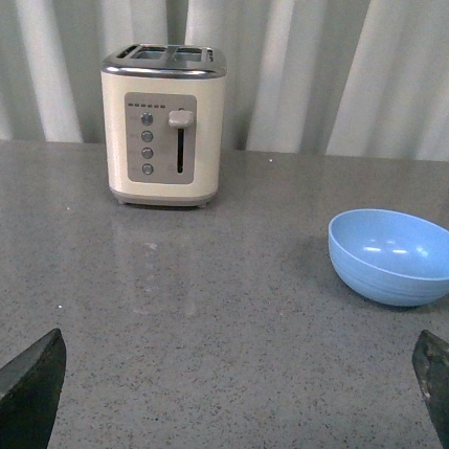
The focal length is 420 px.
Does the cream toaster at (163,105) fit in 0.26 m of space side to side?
yep
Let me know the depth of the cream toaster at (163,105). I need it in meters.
0.481 m
